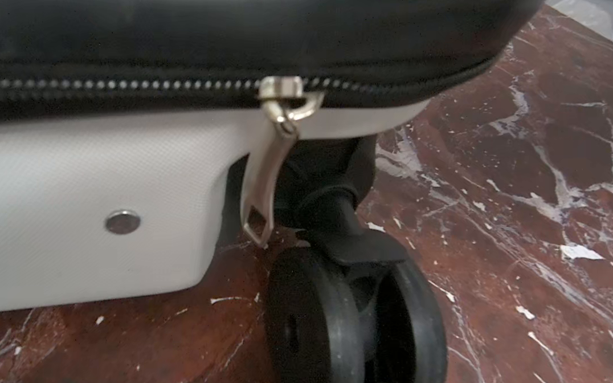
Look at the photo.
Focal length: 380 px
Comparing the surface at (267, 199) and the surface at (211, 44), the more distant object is the surface at (267, 199).
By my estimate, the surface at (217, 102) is 7.1 centimetres from the camera.
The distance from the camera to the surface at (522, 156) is 32.9 centimetres.
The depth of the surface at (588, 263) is 27.2 centimetres.
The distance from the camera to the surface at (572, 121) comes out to 39.4 centimetres.
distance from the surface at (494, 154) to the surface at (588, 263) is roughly 8.6 centimetres
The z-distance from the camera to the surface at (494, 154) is 31.9 centimetres.
